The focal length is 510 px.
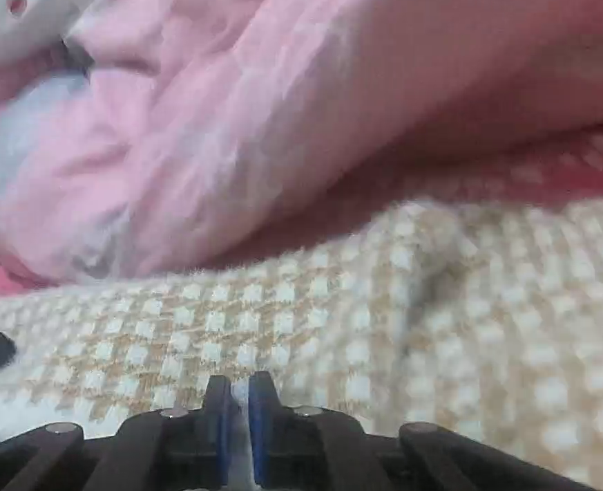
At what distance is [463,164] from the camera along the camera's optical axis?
0.252 metres

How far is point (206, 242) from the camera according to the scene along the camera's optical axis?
0.208 meters

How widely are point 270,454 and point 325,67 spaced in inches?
5.21

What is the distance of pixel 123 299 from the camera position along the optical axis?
0.197m

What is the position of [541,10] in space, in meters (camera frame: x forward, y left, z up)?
(0.166, -0.093, 0.089)

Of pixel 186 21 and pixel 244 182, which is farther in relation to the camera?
pixel 186 21

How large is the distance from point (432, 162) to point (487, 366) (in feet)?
0.443

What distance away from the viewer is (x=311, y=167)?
188mm

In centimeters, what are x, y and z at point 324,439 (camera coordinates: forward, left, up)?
(8.6, -0.5, -3.4)

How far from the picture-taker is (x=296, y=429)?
9.4 centimetres

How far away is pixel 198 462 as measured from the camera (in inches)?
3.35

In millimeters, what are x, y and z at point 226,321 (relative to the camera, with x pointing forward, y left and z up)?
(181, 27, -27)

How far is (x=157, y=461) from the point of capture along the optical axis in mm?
77

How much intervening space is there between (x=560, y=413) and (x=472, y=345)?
1.47 inches

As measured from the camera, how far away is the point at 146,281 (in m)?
0.212

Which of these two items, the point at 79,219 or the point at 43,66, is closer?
the point at 79,219

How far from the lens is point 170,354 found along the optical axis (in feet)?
0.538

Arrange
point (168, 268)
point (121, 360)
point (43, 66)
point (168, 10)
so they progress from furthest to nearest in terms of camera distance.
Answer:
point (43, 66), point (168, 10), point (168, 268), point (121, 360)

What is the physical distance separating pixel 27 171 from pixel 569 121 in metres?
0.335

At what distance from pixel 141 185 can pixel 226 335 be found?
0.377 ft

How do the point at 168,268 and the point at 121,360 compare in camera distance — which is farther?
the point at 168,268

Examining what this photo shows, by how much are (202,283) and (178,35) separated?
0.159 metres

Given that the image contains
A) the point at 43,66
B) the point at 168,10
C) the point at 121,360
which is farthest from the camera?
the point at 43,66
